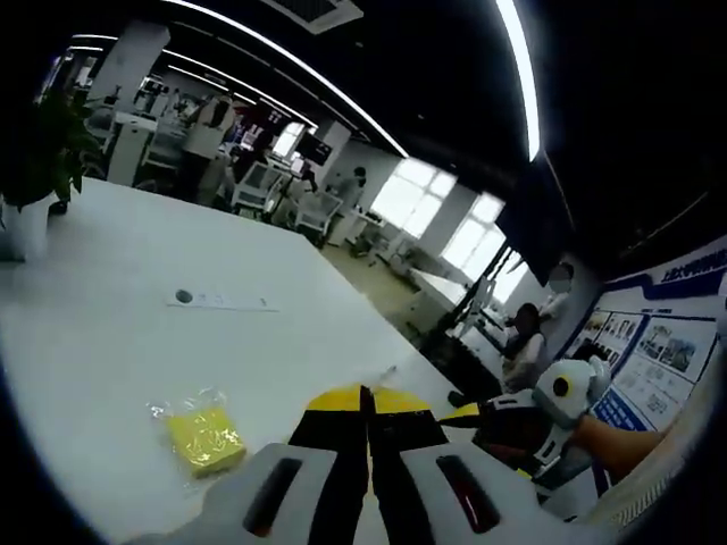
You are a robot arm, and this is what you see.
In camera coordinates, the spot at pixel (290, 182) has a depth of 352 centimeters.
The distance between the lens and the spot at pixel (234, 235) is 79 centimeters.
Comparing the spot at pixel (177, 270) with the spot at pixel (206, 425), the nearer to the camera is the spot at pixel (206, 425).
Judging by eye, the spot at pixel (445, 148) is 434 centimeters from the camera.
For the spot at pixel (227, 288) versus the spot at pixel (474, 407), closer to the camera is the spot at pixel (474, 407).
The vector from the spot at pixel (206, 425) to the spot at pixel (445, 148) has a length of 532 centimeters.
